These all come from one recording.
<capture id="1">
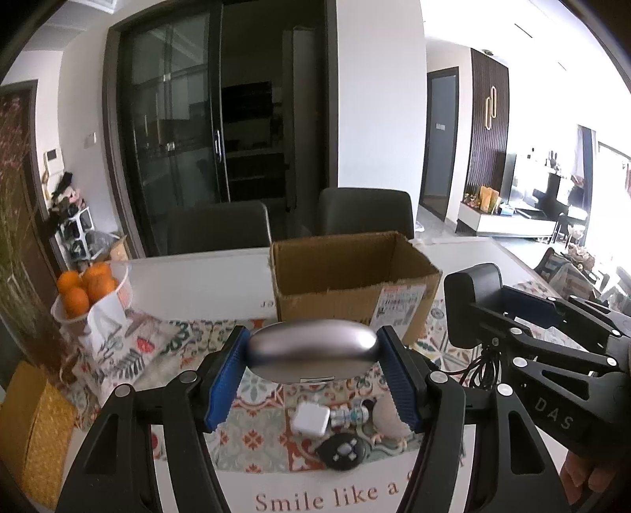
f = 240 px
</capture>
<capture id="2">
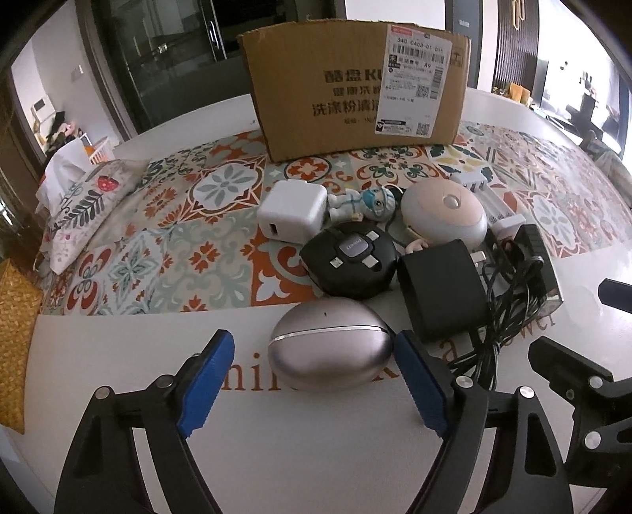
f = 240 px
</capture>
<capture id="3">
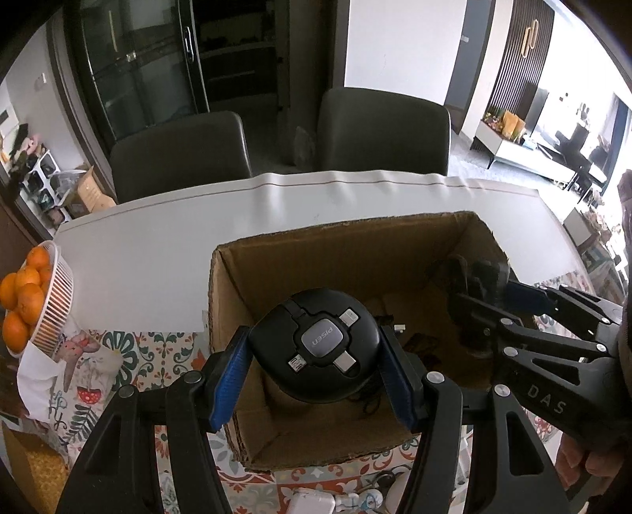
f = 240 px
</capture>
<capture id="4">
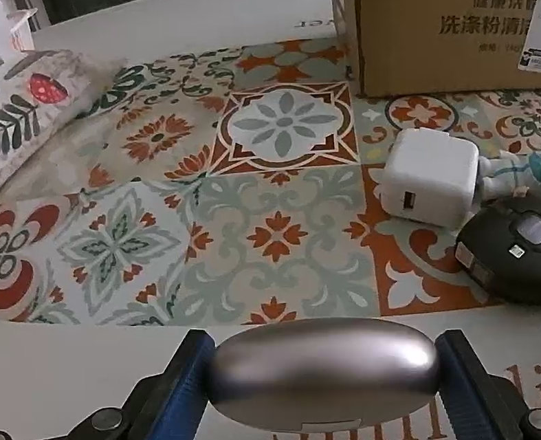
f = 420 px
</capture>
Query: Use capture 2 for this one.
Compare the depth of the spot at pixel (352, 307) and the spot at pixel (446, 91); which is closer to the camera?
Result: The spot at pixel (352, 307)
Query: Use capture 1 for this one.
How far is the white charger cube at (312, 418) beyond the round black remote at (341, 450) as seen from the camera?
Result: Roughly 3.9 centimeters
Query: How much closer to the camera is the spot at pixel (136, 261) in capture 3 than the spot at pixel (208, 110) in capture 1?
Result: 84.9 centimeters
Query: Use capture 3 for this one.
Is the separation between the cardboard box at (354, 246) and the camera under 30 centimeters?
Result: Yes
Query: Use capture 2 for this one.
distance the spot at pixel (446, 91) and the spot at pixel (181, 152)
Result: Roughly 39.1 centimeters
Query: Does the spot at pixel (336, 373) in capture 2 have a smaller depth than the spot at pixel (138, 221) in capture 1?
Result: Yes
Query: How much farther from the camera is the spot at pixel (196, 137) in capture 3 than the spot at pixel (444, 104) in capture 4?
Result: 13.6 centimeters
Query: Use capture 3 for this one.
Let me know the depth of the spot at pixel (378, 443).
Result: Roughly 11.3 centimeters
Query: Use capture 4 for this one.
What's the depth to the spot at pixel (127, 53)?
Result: Roughly 43.4 centimeters
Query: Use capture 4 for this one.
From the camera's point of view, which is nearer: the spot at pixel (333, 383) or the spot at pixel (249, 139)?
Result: The spot at pixel (333, 383)
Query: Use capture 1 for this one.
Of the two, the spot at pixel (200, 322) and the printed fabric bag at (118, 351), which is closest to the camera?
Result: The printed fabric bag at (118, 351)
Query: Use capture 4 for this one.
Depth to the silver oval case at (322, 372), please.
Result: Roughly 9.2 centimeters
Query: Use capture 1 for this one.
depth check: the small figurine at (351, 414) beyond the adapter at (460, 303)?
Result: Yes
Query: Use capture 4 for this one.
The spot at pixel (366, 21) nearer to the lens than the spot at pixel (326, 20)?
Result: Yes
